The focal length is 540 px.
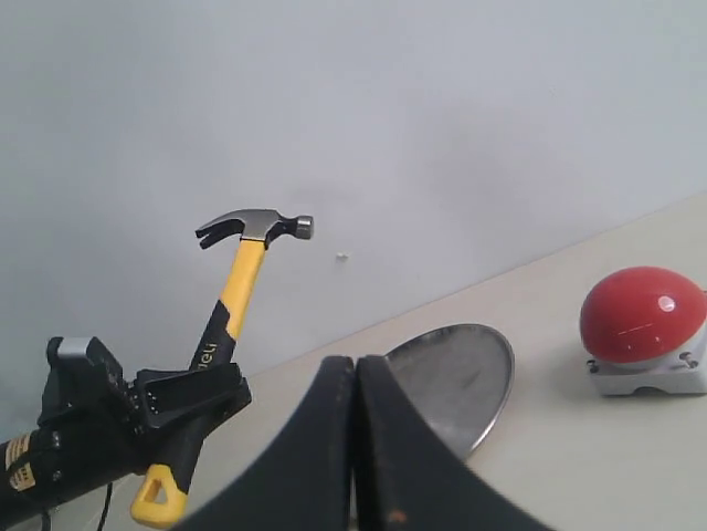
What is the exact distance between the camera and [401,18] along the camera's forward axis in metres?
0.59

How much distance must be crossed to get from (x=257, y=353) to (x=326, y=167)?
367 millimetres

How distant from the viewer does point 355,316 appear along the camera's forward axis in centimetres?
81.4

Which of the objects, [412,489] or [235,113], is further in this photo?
[235,113]

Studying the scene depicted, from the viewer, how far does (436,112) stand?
630 mm

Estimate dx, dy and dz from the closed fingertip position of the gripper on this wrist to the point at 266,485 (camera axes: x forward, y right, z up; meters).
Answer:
(-0.050, -0.010, 0.001)

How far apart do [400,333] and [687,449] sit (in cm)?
42.8

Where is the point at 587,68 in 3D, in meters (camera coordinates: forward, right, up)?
(0.569, 0.244, 0.183)

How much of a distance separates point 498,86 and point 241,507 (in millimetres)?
599

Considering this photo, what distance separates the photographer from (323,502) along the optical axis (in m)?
0.07

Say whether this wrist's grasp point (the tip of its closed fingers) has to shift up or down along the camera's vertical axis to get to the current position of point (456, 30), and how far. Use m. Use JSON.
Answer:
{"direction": "up", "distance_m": 0.260}

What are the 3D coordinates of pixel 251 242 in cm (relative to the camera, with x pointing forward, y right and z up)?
(50.4, -9.3, 0.2)

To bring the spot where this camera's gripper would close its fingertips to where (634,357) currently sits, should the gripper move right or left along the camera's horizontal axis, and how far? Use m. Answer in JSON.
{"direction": "right", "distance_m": 0.201}

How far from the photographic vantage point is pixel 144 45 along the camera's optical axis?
2.234 ft

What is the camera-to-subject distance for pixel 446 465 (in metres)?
0.08

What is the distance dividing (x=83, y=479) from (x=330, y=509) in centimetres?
39.7

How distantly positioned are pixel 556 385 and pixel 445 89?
336mm

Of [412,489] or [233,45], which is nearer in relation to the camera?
[412,489]

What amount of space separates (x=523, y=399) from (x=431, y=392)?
0.373ft

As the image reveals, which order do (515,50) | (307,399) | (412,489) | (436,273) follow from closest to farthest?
1. (412,489)
2. (307,399)
3. (515,50)
4. (436,273)

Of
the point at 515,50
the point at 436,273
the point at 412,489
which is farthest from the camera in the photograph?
the point at 436,273

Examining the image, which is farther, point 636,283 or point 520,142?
point 520,142

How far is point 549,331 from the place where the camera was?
555 mm

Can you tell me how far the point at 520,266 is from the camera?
0.70m

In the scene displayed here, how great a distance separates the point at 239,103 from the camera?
68.5cm

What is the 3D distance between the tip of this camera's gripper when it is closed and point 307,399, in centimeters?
2.7

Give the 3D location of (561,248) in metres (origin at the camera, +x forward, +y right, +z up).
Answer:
(0.678, 0.260, -0.004)
